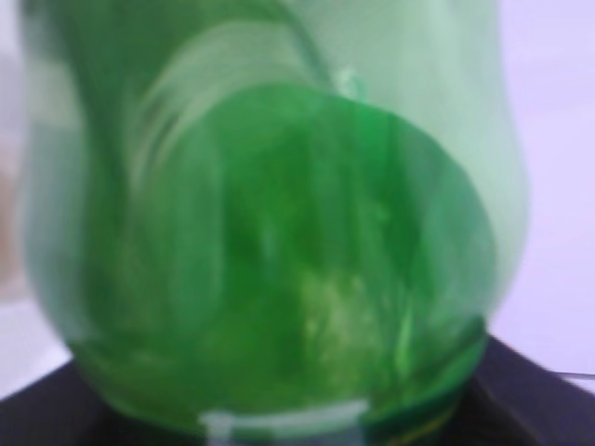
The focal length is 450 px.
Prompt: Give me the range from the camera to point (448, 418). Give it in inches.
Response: 2.8 inches

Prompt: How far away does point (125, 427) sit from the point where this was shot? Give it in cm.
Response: 6.3 centimetres

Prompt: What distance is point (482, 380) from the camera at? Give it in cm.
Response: 7.0 centimetres

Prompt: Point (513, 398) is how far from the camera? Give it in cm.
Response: 6.5 centimetres

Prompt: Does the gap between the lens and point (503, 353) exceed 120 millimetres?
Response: No

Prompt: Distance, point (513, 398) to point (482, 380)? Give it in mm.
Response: 6 millimetres

